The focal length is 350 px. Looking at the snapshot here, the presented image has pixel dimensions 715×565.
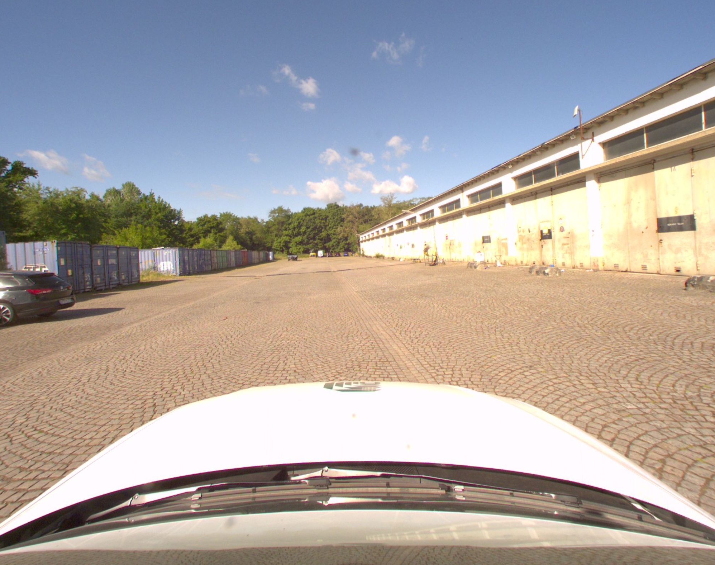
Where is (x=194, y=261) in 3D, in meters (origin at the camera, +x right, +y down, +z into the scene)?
(-16.55, -2.12, 34.48)

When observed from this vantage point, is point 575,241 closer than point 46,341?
No

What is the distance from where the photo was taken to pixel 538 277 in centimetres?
1301

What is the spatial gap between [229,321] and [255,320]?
60 centimetres

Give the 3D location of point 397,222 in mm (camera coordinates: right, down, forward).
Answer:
(5339, -8015, 46617)

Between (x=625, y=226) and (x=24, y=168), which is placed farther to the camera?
(x=24, y=168)

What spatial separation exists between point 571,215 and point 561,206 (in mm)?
765

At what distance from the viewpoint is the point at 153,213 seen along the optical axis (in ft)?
218

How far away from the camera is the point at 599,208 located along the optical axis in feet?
43.8

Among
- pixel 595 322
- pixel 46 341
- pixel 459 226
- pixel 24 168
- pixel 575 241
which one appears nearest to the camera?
pixel 595 322

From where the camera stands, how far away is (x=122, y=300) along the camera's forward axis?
14.0 metres

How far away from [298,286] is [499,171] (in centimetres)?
1325

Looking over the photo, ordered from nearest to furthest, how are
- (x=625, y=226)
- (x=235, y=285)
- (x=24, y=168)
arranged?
(x=625, y=226), (x=235, y=285), (x=24, y=168)

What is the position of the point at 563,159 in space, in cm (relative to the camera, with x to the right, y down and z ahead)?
(897, -533, 1509)

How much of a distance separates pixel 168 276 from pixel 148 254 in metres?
2.97

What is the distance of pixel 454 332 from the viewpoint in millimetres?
6180

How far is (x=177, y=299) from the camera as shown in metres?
13.8

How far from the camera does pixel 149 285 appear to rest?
2171cm

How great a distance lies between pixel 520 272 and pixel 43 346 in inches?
629

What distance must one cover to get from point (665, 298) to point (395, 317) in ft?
18.8

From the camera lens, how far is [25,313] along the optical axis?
357 inches

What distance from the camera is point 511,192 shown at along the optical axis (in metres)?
18.4

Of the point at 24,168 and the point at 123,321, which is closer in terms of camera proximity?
the point at 123,321
